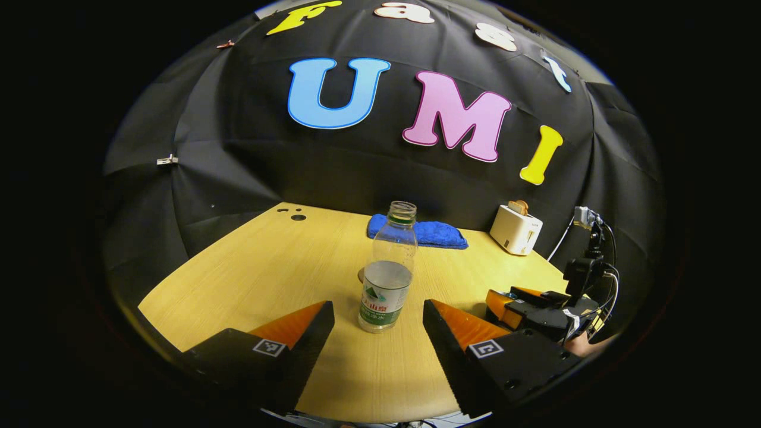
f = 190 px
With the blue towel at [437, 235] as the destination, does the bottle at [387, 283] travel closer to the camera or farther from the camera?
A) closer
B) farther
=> B
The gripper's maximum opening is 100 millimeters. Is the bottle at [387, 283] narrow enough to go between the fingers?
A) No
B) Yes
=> B
